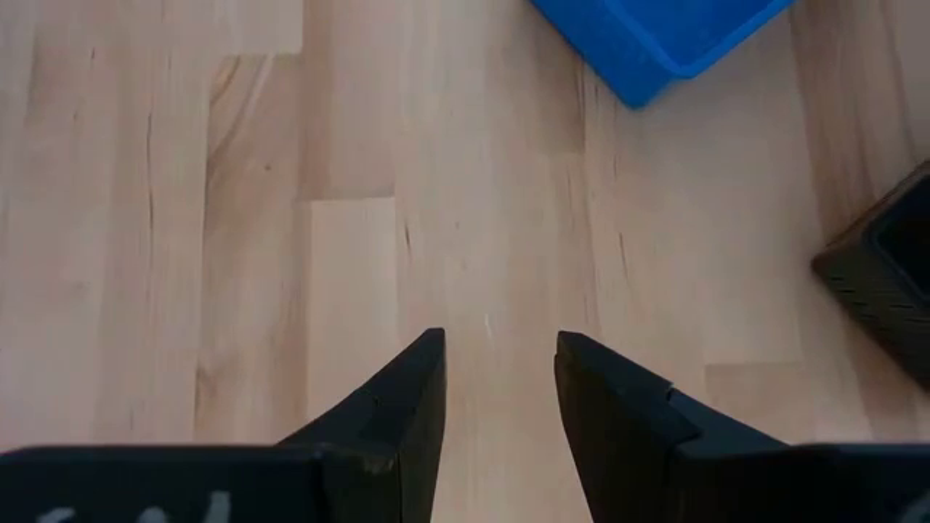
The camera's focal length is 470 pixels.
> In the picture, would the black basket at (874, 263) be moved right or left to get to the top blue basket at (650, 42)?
left
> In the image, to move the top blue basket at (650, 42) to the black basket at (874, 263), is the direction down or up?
down
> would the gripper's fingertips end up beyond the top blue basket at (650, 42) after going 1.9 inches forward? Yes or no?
no
